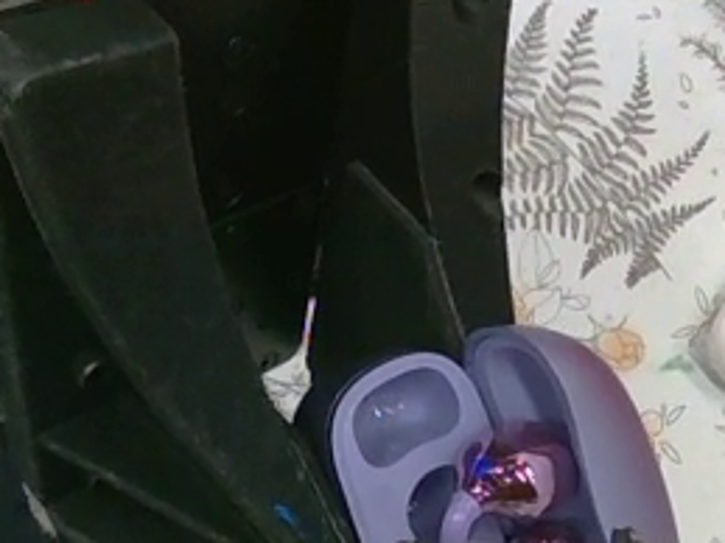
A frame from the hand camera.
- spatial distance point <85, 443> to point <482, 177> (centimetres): 7.6
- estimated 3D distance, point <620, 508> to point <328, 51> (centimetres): 8.1
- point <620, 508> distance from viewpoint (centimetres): 15.8
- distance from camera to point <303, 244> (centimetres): 20.3
